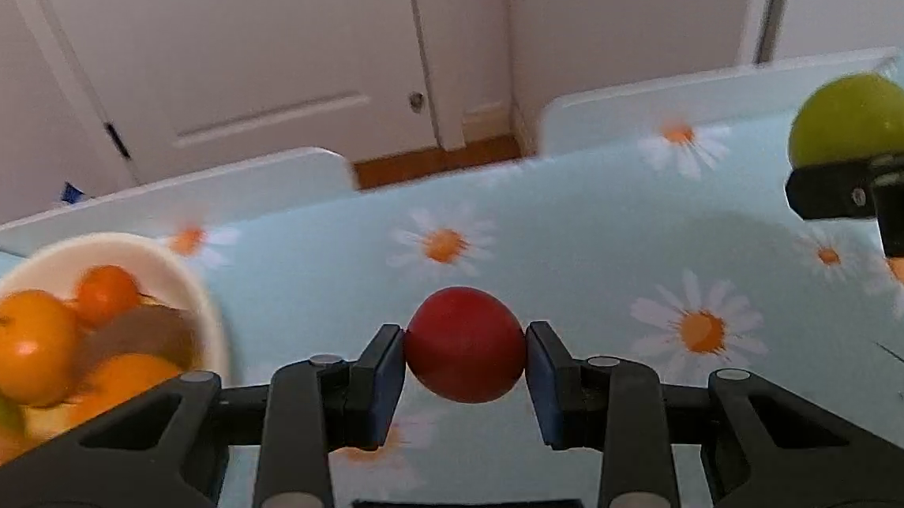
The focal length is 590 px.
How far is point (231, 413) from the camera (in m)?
0.094
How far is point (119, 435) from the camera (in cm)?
7.7
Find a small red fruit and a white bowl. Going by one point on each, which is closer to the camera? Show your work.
Small red fruit: pixel (463, 340), depth ≈ 14.3 cm
White bowl: pixel (50, 269), depth ≈ 28.2 cm
Compare the depths: 14.3 < 28.2
Closer: small red fruit
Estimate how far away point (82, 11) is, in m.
1.013
